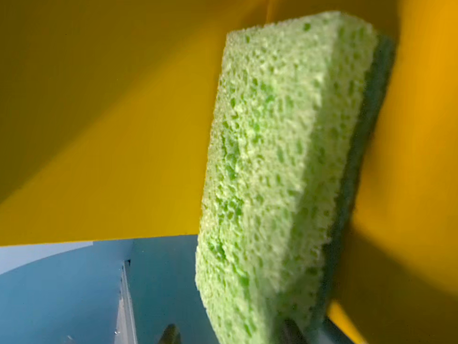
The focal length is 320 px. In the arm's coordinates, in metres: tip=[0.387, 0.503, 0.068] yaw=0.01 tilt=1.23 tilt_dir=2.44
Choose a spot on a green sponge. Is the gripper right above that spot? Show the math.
Green sponge: at (306, 69)
Going straight down, the gripper lands at: (264, 332)
Gap right in the picture ≈ 0.029 m
Gap up in the picture ≈ 0.071 m
Picture right, in the arm's axes = (cos(yaw), sin(yaw)) = (cos(0.01), sin(0.01)) = (1.000, 0.010)
Picture up, in the arm's axes = (-sin(yaw), cos(yaw)) = (-0.010, 1.000)
Move = gap right × picture right + gap up × picture up = 0.029 × (1.000, 0.010) + 0.071 × (-0.010, 1.000) = (0.028, 0.071) m
Goal = tip + move = (0.387, 0.503) + (0.028, 0.071) = (0.415, 0.574) m
Length of the move = √(0.028² + 0.071²) = 0.076 m
Lined up (within 0.02 m)? 0.076 ≥ 0.02, so no
